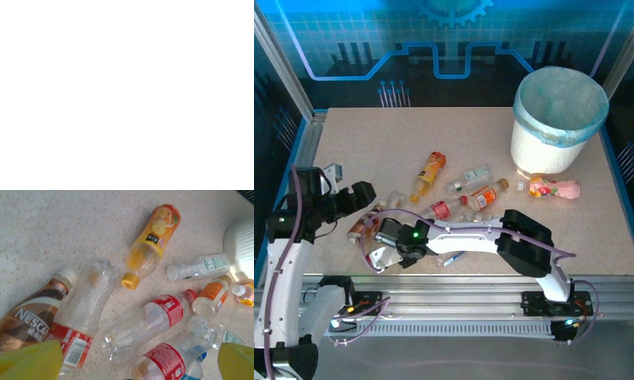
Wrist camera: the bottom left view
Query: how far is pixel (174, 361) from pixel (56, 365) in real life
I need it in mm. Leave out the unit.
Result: 242
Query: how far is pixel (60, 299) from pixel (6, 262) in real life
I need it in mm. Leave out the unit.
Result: 95
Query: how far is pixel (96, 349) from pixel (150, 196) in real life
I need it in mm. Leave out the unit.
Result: 360
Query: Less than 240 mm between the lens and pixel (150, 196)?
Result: No
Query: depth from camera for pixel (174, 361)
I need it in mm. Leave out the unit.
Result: 292
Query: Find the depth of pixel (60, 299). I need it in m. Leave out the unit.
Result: 0.276
